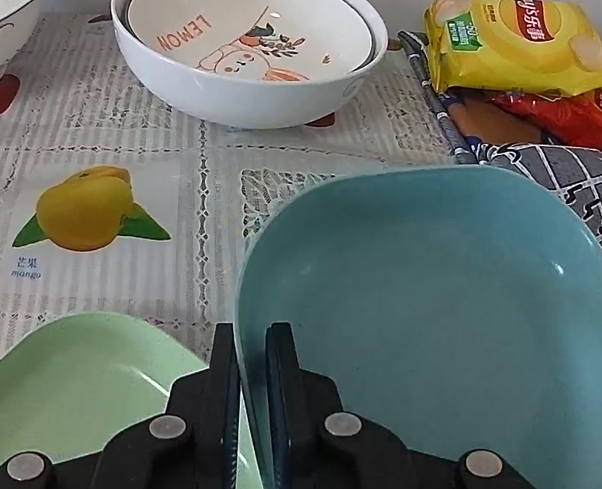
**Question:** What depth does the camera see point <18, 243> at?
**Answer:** 21.7 cm

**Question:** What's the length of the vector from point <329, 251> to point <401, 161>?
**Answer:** 19.8 cm

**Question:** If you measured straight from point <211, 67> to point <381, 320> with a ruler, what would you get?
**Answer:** 24.9 cm

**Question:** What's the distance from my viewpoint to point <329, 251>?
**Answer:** 15.2 cm

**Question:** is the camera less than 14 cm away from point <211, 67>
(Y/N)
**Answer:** N

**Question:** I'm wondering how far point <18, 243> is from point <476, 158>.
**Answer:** 32.5 cm

